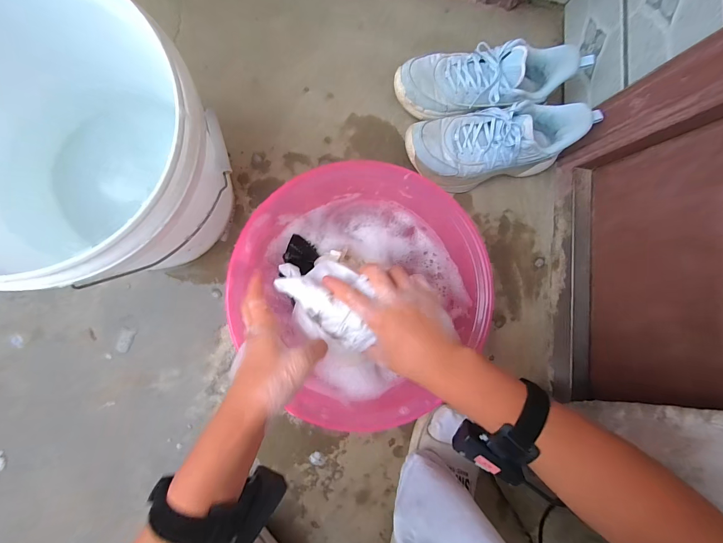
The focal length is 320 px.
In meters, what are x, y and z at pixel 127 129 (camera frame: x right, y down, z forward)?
(-0.335, -0.204, 0.454)

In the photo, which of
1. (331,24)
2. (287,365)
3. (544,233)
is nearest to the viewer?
(287,365)

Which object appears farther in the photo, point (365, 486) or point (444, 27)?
point (444, 27)

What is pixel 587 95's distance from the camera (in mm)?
530

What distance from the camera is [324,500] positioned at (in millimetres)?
505

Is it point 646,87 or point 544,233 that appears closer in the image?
point 646,87

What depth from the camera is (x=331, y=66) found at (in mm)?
535

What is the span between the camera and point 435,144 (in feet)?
1.63

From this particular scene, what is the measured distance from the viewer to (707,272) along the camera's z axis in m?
0.39

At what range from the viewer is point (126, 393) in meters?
0.46

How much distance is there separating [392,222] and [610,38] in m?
0.45

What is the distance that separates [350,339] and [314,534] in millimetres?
370

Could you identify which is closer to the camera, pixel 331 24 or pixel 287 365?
pixel 287 365

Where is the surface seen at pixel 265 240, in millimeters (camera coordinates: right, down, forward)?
(-126, -41, 418)

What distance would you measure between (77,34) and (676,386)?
0.88 metres

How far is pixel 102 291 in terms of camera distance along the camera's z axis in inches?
18.28

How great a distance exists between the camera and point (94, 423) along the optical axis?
45.2cm

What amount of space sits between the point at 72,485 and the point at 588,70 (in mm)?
1019

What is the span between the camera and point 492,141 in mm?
496

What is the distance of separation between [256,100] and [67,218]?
1.030 feet

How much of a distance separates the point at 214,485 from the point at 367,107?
21.66 inches

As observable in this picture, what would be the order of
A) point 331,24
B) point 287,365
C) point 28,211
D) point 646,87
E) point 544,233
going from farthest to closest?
point 544,233 > point 331,24 > point 646,87 > point 28,211 > point 287,365

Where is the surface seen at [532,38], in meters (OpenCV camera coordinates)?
(0.326, -0.444, 0.605)
